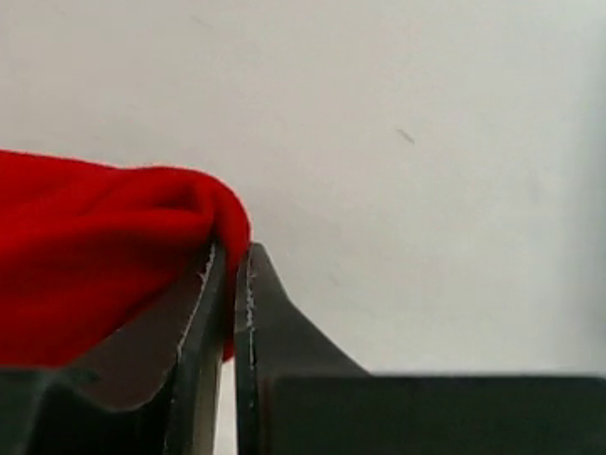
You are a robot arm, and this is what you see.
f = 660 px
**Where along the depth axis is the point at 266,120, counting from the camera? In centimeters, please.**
About 55.9 centimeters from the camera.

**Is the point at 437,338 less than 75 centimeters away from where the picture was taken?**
yes

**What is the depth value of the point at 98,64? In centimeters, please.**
56.3 centimeters, roughly.

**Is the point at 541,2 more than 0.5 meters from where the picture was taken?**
yes

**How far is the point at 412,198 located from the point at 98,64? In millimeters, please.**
roughly 296 millimeters

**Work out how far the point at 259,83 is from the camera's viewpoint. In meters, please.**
Maybe 0.571 meters.

